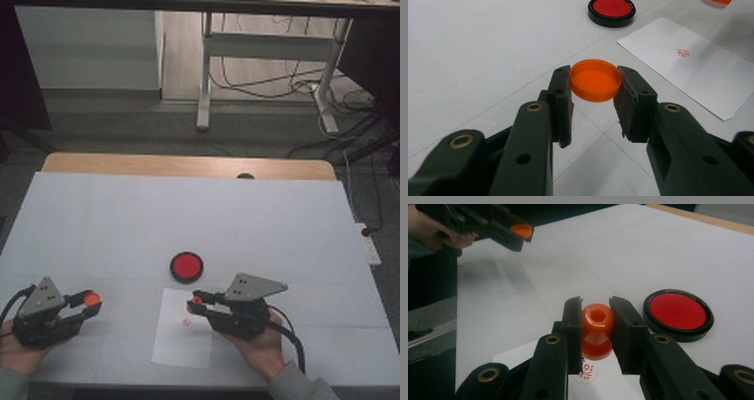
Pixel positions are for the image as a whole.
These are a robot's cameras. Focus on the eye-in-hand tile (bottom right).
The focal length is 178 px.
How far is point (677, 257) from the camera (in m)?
0.292
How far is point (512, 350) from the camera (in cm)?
18.8
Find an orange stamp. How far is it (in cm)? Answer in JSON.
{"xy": [596, 330], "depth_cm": 8.4}
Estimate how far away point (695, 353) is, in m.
0.167
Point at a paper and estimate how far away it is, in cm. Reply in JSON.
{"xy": [604, 375], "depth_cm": 16.0}
